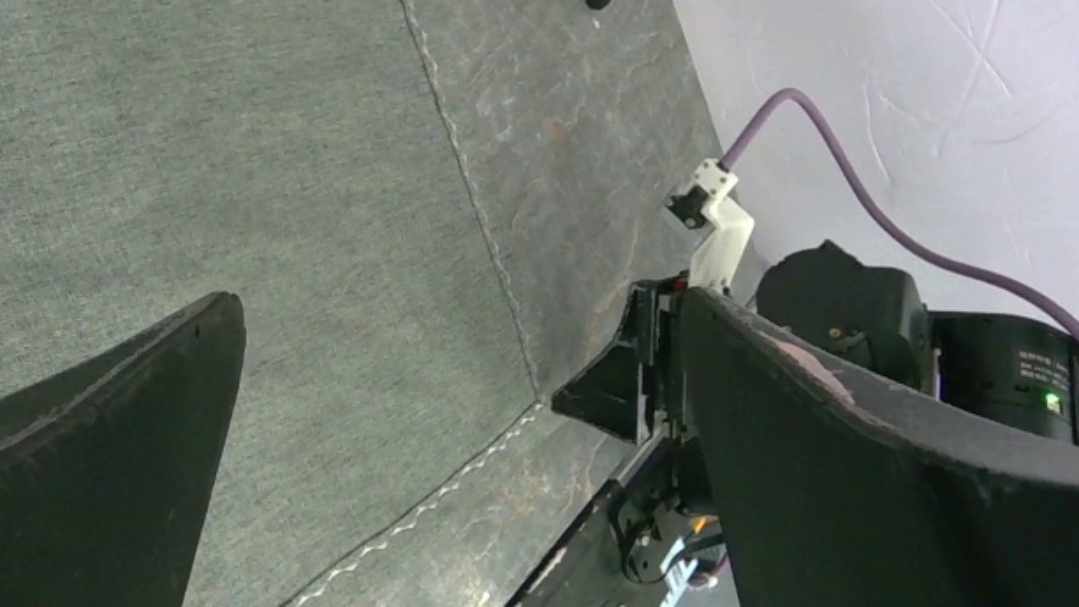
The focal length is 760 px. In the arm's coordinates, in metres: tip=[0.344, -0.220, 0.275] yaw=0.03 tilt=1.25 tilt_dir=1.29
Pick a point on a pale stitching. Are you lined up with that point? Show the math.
Pale stitching: pixel (479, 463)
Going straight down, the gripper lands at: (63, 355)
Gap right in the picture ≈ 0.263 m
Gap up in the picture ≈ -0.063 m
Picture right, in the arm's axes = (cos(yaw), sin(yaw)) = (cos(0.03), sin(0.03)) = (1.000, 0.030)
Picture up, in the arm's axes = (-sin(yaw), cos(yaw)) = (-0.030, 1.000)
Move = gap right × picture right + gap up × picture up = 0.263 × (1.000, 0.030) + (-0.063) × (-0.030, 1.000) = (0.265, -0.055) m
New position = tip + move = (0.344, -0.220) + (0.265, -0.055) = (0.609, -0.275) m
Length of the move = √(0.265² + (-0.055)²) = 0.271 m
Lined up (within 0.02 m)? 0.271 ≥ 0.02, so no
